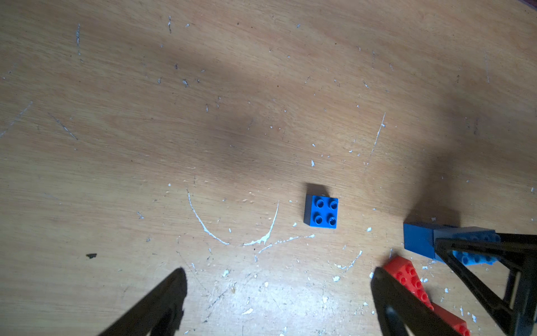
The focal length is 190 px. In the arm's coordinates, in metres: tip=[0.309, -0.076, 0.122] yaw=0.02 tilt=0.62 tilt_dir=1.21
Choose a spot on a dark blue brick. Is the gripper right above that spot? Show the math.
Dark blue brick: at (321, 207)
Where the gripper would land: (248, 229)
Error right in the image ≈ 0.078 m
Error up in the image ≈ 0.022 m
Image right, in the arm's axes = (cos(yaw), sin(yaw)) = (cos(0.02), sin(0.02)) = (1.000, 0.020)
Image up, in the arm's axes = (-sin(yaw), cos(yaw)) = (-0.020, 1.000)
Move = error right × image right + error up × image up = 0.078 × (1.000, 0.020) + 0.022 × (-0.020, 1.000) = (0.078, 0.024) m
New position = tip + move = (0.309, -0.076) + (0.078, 0.024) = (0.387, -0.052) m
Distance to move = √(0.078² + 0.024²) = 0.082 m
Lined up (within 0.02 m)? 0.082 ≥ 0.02, so no
